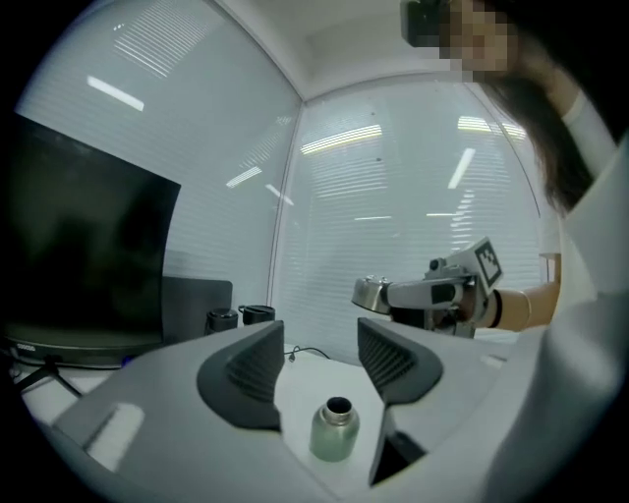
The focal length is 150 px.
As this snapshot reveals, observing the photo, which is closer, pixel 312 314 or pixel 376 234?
pixel 376 234

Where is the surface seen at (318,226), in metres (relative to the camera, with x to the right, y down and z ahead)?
(0.010, -0.100, 0.638)

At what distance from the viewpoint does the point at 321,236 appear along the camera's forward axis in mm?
624

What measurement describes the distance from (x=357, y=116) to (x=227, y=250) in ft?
3.064

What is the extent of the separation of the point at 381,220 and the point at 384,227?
0.094 feet

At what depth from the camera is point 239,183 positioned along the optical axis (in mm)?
540

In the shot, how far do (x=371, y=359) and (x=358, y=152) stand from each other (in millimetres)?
751

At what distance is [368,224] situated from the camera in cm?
53.6

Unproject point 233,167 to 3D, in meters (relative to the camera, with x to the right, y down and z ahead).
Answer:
(-0.335, -0.330, 0.508)

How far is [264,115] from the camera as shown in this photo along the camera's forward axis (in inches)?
24.12

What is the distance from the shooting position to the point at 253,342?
60mm

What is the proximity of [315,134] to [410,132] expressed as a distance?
521 mm

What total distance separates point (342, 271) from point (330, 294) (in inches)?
3.98

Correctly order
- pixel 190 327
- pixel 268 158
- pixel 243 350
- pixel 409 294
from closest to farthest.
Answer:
pixel 243 350 → pixel 409 294 → pixel 190 327 → pixel 268 158

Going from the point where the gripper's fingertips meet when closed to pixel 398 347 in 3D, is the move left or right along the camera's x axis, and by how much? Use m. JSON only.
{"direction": "right", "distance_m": 0.026}

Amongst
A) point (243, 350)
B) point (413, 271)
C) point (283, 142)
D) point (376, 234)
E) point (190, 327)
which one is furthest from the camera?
point (283, 142)

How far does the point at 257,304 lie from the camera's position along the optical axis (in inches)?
24.62

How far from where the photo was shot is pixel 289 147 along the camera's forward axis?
813 millimetres

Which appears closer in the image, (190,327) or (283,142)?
(190,327)

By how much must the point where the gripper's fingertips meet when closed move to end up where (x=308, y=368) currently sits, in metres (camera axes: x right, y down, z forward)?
(-0.034, 0.323, 0.281)

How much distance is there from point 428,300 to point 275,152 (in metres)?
0.892

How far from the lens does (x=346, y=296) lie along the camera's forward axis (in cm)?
53.6

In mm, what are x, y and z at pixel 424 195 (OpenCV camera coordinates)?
(385, -192, 447)

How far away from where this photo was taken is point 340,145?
65.3 cm

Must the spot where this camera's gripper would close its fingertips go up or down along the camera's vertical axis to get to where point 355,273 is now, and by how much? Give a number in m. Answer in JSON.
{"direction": "down", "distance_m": 0.037}

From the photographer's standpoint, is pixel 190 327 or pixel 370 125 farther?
pixel 370 125

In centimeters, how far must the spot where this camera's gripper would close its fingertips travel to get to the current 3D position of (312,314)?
52.6
